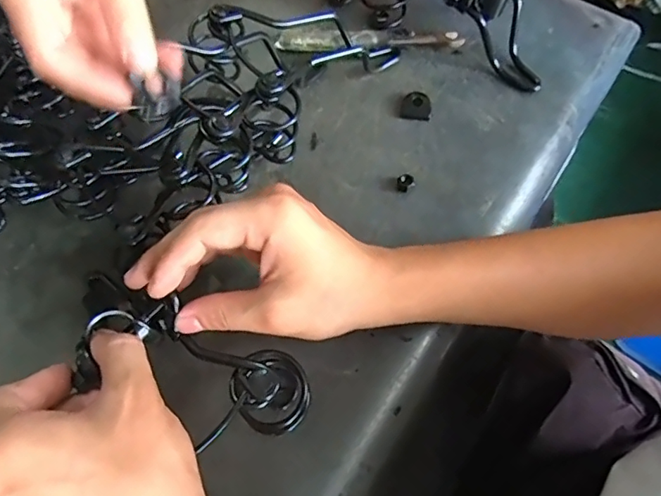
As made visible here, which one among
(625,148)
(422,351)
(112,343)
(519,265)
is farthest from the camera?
(625,148)

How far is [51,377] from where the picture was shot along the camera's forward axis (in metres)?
0.270

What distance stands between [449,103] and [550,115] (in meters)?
0.084

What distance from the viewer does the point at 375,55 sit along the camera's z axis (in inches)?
18.75

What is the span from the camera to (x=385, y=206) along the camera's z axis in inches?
16.22

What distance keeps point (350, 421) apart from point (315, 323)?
0.096 meters

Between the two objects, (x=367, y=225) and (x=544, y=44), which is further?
(x=544, y=44)

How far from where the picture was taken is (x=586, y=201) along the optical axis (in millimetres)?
1380

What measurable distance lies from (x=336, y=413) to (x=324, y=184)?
0.596ft

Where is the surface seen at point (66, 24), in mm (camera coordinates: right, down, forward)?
(-149, -126, 284)

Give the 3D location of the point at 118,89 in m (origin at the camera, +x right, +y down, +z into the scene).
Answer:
(-0.118, -0.088, 0.283)

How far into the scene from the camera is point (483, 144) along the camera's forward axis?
440mm

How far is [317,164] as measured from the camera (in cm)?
42.9

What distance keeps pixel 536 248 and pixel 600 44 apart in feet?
0.871

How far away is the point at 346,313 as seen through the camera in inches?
11.26

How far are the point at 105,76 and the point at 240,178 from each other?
13.3 centimetres

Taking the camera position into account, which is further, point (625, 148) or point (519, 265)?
point (625, 148)

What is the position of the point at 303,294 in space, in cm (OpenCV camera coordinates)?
(-1.4, 2.4, 27.2)

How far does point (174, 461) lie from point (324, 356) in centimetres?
14.4

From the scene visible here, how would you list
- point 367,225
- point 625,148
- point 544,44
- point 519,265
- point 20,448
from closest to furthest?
point 20,448, point 519,265, point 367,225, point 544,44, point 625,148

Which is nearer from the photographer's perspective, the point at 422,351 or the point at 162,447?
the point at 162,447

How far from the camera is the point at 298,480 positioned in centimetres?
31.8

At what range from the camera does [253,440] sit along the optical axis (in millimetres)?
322
